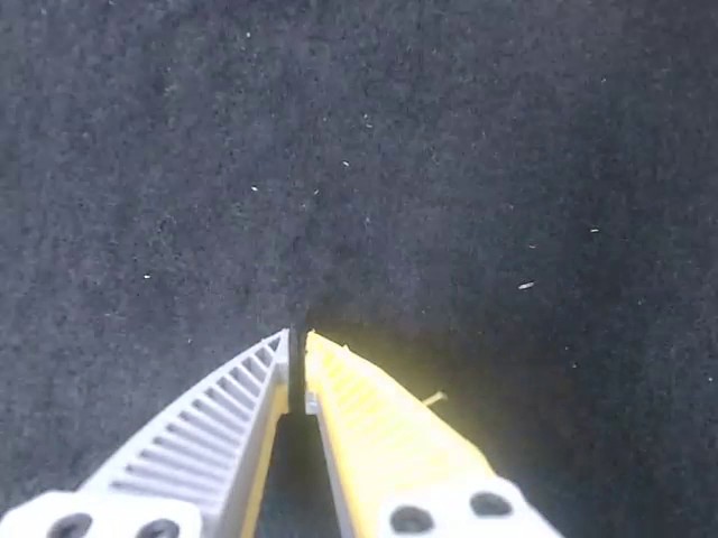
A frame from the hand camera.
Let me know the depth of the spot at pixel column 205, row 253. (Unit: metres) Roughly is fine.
Approximately 0.14 metres.
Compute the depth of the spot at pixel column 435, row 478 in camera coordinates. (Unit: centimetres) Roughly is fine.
Approximately 8 centimetres.
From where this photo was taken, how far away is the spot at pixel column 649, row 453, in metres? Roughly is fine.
Approximately 0.14 metres.
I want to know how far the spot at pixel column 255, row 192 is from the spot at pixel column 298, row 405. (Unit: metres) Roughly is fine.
Approximately 0.06 metres.
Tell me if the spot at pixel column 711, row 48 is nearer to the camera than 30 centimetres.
Yes.
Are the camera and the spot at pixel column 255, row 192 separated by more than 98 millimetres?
Yes.
